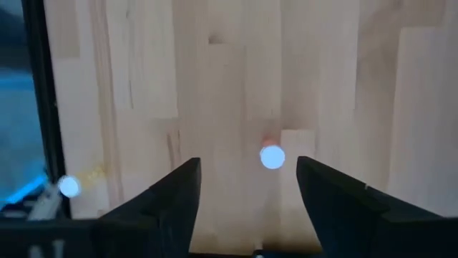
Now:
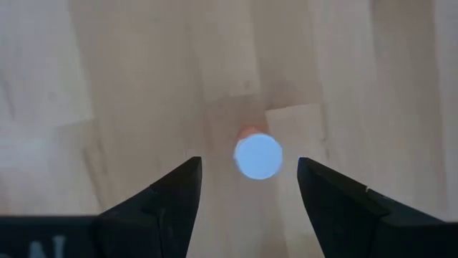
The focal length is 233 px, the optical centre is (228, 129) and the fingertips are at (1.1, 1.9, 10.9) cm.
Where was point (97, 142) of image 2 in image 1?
[177, 132]
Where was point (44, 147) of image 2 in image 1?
[145, 128]
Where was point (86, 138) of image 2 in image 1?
[170, 127]
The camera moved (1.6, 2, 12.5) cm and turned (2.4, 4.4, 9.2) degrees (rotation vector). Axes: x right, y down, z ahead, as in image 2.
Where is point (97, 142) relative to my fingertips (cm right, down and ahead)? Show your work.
Same point in image 1: (177, 132)
Lens distortion: small
With the camera's turn undone = (177, 132) rotated by (-2.4, -4.4, -9.2) degrees = (160, 152)
Disparity in x = 160 − 97 = 63 px
Pixels from centre = 160 − 228 = -68 px
Depth = (focal length × move right − pixels from centre × move ahead) ÷ disparity = (233 × 1.6 − (-68) × 12.5) ÷ 63 = (372.8 − (-850)) ÷ 63 = 1222.8 ÷ 63 = 19.4 cm
Right of the camera ≈ -11.1 cm
Down from the camera ≈ 1.2 cm
Offset = (right, down, depth) − fingertips = (-11.1, 1.2, 19.4) − (1.1, 1.9, 10.9) = (-12.2, -0.7, 8.5) cm
Is that point where the fingertips would close? no
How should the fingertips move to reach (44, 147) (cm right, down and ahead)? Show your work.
Same point in image 1: (145, 128)
Lens distortion: small
With the camera's turn undone = (145, 128) rotated by (-2.4, -4.4, -9.2) degrees = (126, 153)
Disparity in x = 126 − 44 = 82 px
Pixels from centre = 126 − 228 = -102 px
Depth = (focal length × move right − pixels from centre × move ahead) ÷ disparity = (233 × 1.6 − (-102) × 12.5) ÷ 82 = (372.8 − (-1275)) ÷ 82 = 1647.8 ÷ 82 = 20.1 cm
Right of the camera ≈ -16.2 cm
Down from the camera ≈ 1.7 cm
Offset = (right, down, depth) − fingertips = (-16.2, 1.7, 20.1) − (1.1, 1.9, 10.9) = (-17.3, -0.2, 9.2) cm
Is that point where the fingertips would close? no
